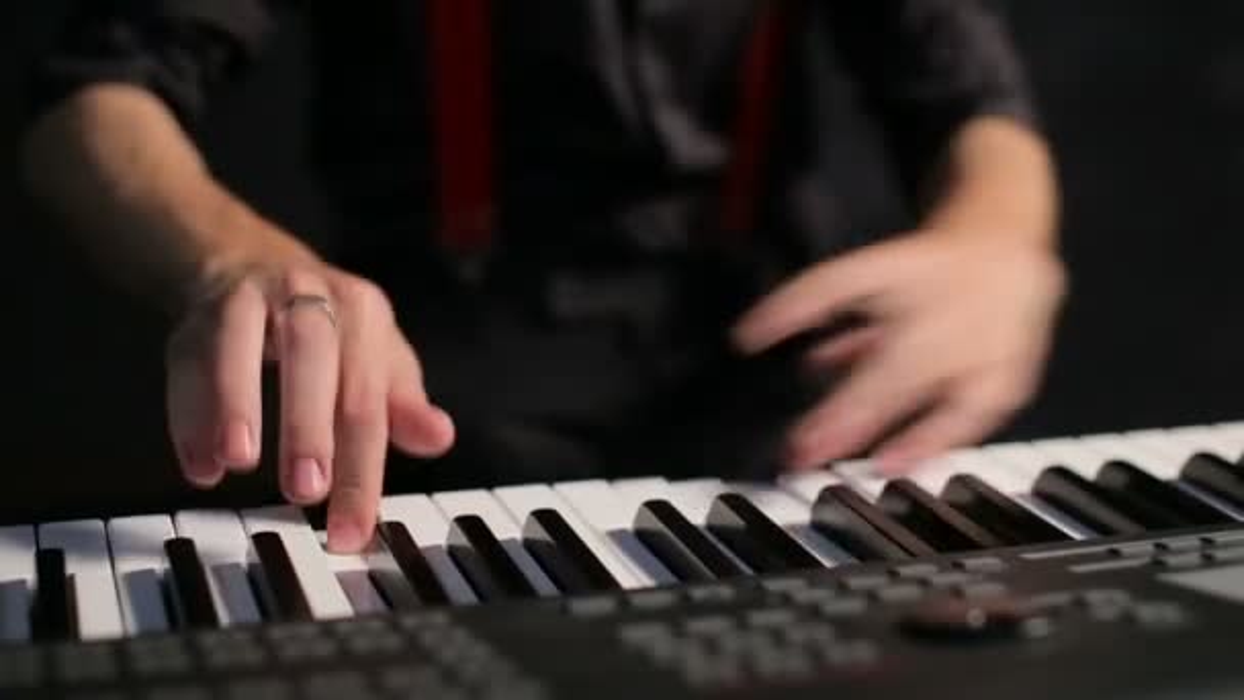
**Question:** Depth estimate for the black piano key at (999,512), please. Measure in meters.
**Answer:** 1.21 m

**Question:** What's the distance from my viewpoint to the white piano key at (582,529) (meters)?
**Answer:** 1.18 m

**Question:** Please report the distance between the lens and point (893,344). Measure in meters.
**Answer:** 1.35 m

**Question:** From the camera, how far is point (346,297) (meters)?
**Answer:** 1.20 m

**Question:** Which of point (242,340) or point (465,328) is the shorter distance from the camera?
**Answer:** point (242,340)

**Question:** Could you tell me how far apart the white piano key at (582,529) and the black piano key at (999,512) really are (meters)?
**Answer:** 0.20 m

